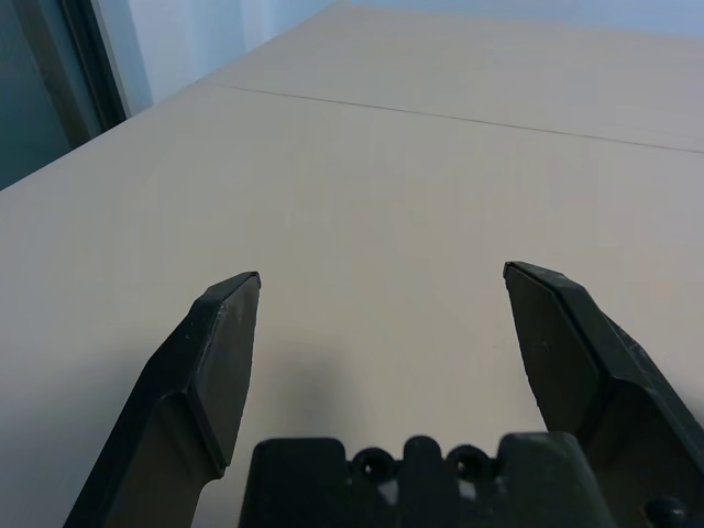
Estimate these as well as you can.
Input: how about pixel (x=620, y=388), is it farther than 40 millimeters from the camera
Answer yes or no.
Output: yes
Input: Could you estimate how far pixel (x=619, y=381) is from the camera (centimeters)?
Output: around 7.6 centimeters
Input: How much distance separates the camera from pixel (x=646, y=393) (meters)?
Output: around 0.074 meters
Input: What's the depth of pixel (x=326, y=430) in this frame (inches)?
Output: around 7.1 inches
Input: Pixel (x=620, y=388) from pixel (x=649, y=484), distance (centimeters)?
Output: around 1.5 centimeters
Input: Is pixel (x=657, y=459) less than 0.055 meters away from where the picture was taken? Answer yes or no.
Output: no
